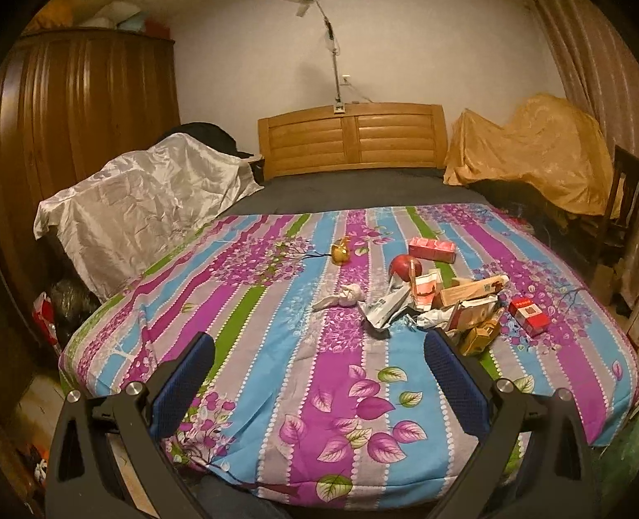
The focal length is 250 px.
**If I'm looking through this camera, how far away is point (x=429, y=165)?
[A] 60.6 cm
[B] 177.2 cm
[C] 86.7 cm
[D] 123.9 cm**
[B] 177.2 cm

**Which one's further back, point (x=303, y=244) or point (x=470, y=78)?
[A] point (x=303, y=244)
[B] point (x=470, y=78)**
[B] point (x=470, y=78)

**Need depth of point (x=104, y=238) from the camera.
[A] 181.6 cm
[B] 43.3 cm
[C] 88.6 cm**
[C] 88.6 cm

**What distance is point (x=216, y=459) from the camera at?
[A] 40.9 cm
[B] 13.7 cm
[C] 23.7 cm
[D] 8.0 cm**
[C] 23.7 cm

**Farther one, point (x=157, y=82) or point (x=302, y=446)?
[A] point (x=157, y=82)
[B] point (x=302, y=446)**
[A] point (x=157, y=82)

